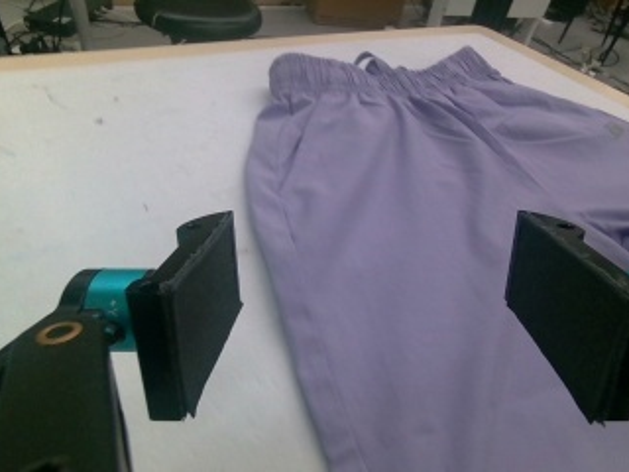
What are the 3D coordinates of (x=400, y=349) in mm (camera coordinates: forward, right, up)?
(196, 40, -52)

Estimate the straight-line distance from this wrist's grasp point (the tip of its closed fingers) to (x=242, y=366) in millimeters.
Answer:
95

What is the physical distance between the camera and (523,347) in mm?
204

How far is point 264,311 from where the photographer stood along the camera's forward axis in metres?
0.20

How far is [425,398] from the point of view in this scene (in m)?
0.18

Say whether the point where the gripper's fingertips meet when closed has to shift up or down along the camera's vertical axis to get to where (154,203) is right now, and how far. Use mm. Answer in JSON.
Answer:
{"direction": "up", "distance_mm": 26}

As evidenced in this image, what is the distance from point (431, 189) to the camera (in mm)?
291

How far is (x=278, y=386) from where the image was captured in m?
0.18

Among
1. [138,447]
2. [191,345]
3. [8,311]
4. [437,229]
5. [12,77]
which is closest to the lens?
[191,345]

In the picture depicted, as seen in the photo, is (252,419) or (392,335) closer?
(252,419)

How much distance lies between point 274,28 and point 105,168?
2.27 metres

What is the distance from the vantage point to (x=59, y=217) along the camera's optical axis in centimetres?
23.1

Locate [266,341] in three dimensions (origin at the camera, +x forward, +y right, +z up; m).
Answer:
(0.191, -0.021, -0.047)

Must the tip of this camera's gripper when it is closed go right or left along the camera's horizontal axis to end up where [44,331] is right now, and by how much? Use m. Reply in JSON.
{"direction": "left", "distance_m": 0.058}

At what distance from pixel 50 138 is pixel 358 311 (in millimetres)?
226

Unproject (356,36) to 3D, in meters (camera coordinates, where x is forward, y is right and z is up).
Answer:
(0.503, 0.051, 0.237)

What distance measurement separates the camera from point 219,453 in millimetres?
155

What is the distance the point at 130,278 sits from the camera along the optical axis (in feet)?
0.27

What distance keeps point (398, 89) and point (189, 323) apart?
368 millimetres

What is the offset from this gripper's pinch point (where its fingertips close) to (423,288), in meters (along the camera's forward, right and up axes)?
(0.112, 0.043, -0.020)

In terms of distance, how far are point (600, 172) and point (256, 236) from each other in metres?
0.29

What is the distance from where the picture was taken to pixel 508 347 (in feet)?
0.67

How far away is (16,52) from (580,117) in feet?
6.16

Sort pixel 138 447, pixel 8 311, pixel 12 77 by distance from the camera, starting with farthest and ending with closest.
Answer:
pixel 12 77 > pixel 8 311 > pixel 138 447

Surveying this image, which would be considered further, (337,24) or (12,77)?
(337,24)

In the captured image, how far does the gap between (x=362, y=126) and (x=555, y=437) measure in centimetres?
25.0

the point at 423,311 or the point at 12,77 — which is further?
the point at 12,77
